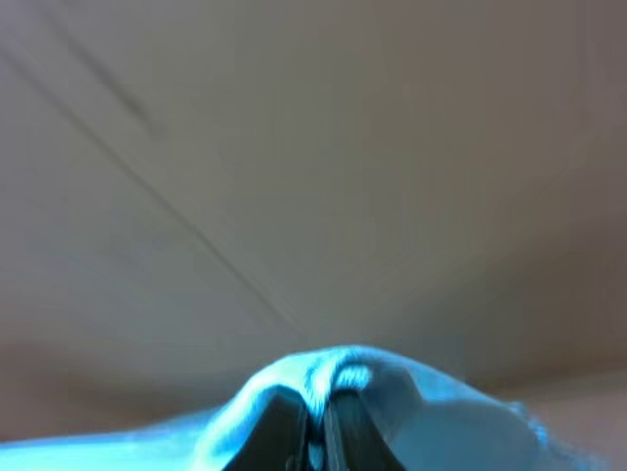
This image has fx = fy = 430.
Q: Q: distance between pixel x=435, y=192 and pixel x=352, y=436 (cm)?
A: approximately 31.8 centimeters
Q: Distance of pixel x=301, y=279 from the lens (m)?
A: approximately 0.446 meters
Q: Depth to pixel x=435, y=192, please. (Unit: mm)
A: approximately 357 millimeters
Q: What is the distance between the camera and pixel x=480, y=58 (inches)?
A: approximately 10.9 inches
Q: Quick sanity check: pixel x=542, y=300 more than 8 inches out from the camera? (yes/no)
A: yes
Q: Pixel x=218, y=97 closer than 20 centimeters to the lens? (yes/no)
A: no
